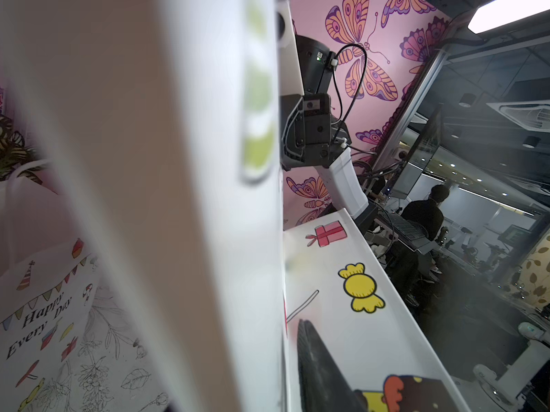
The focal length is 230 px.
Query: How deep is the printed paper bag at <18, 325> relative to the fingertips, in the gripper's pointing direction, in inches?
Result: 4.1 in.
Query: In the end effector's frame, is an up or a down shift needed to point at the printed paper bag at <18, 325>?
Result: Down.
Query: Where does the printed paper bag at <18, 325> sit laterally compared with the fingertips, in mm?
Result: Left: 271 mm.
